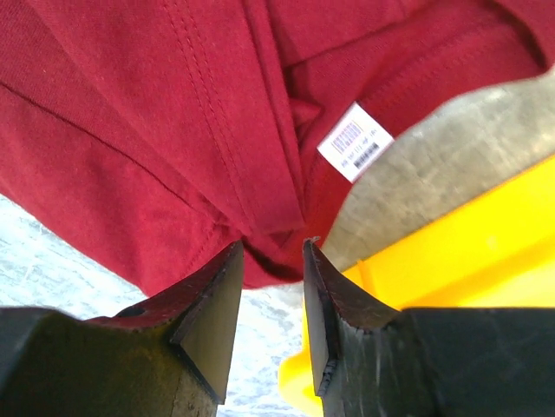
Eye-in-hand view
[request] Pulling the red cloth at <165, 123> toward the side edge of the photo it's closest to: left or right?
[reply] left
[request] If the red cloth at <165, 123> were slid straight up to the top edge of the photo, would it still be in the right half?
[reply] no
